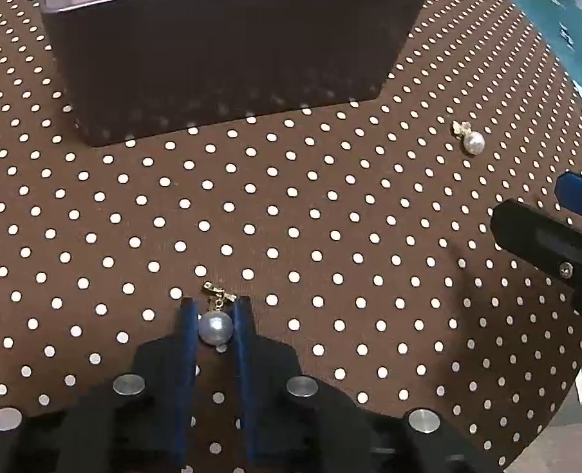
How far back from the surface at <19, 8> is the surface at <452, 9> along the optical axis?
A: 12 in B: 6 in C: 3 in D: 23 in
Answer:
C
Estimate the true distance between the surface at <380, 37> and the surface at <158, 463>.
A: 6 in B: 29 in C: 14 in
Answer:
A
Camera-to-surface at <73, 203> range?
A: 5 in B: 3 in
Answer:
A
What's the length of the vector from the surface at <19, 8> to the surface at <43, 304>?
A: 4 in B: 7 in
Answer:
B
depth from camera for the surface at <380, 37>
A: 6 in B: 13 in
Answer:
A
Roughly how far is the surface at <452, 9> from the surface at <334, 213> in the actual scene?
A: 9 in B: 27 in C: 18 in D: 13 in
Answer:
A
The surface at <43, 304>: how much farther than the surface at <158, 463> (inches)?
Answer:
2 in.
